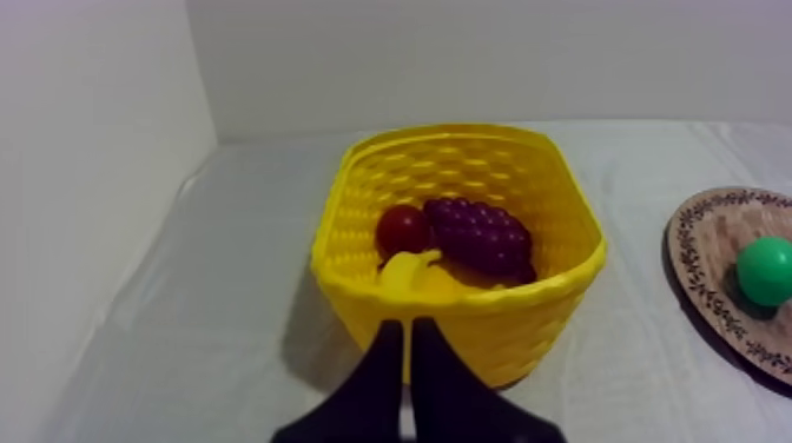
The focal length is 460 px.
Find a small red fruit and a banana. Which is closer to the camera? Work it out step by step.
Small red fruit: at (401, 227), depth: about 41.2 cm
Banana: at (409, 276), depth: about 37.4 cm
Comparison: 37.4 < 41.2
Closer to the camera: banana
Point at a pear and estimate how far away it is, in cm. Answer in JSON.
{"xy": [767, 271], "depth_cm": 29.1}
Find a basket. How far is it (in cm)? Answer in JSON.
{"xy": [460, 312], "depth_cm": 23.1}
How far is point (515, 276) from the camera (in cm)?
37.6
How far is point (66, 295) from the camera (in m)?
0.352
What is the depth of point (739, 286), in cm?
32.8
